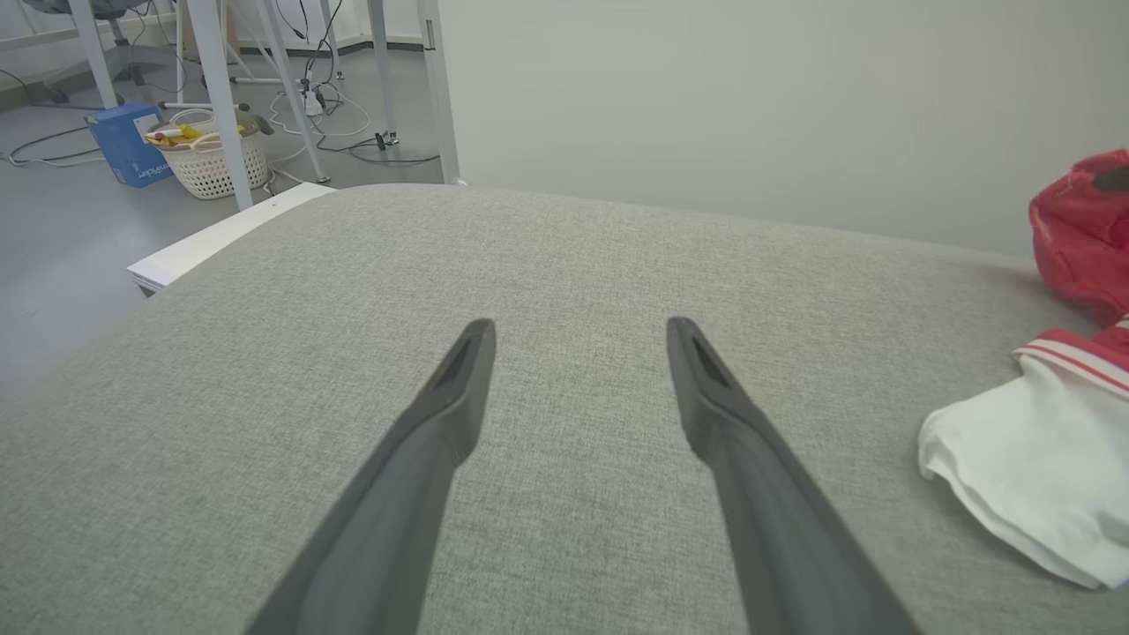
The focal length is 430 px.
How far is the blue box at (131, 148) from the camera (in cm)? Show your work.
Actual span ≈ 21.3 cm
Endpoints: (120, 106), (142, 186)
Span in pixels = √((142 − 120)² + (186 − 106)²) = 83 px
Distance from the camera = focal length × actual span / span in pixels = 430 × 21.3 / 83 = 110.3 cm
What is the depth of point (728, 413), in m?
0.075
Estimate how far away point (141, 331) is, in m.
0.240
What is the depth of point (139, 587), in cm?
13.4
